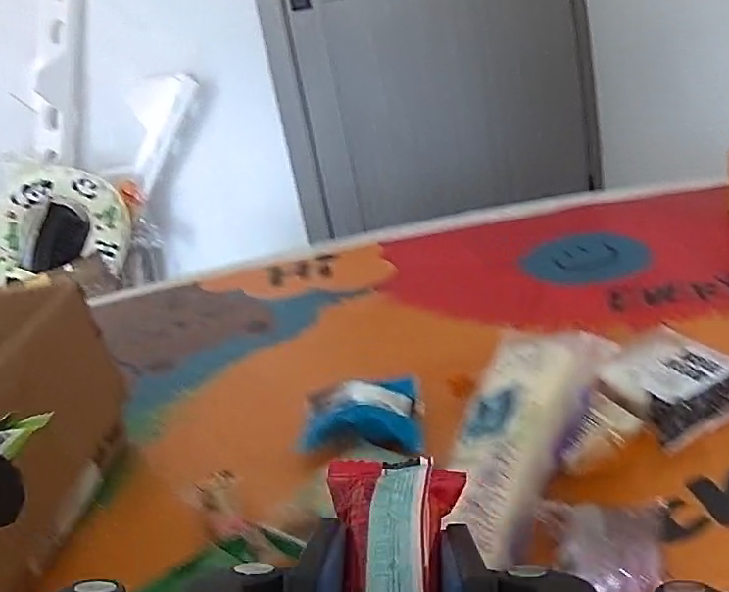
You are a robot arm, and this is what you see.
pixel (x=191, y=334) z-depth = 517mm.
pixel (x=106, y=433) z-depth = 357mm.
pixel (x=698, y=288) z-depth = 438mm.
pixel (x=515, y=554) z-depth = 241mm.
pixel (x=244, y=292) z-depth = 569mm.
